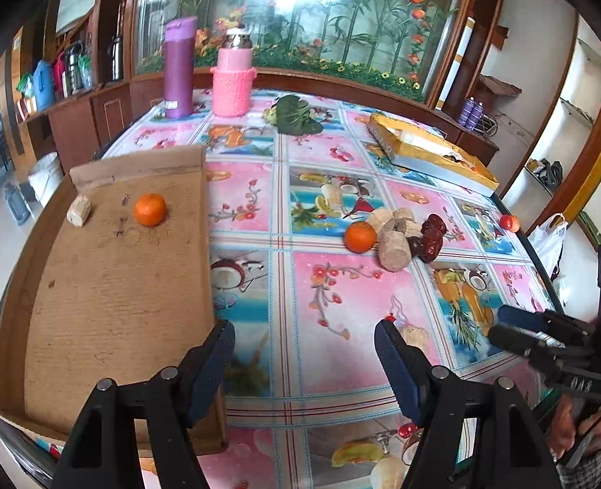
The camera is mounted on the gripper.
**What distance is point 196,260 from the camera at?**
196 mm

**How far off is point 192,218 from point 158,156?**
117 mm

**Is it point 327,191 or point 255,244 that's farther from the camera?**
point 327,191

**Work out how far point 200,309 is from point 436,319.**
208 mm

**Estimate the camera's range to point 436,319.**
199 mm

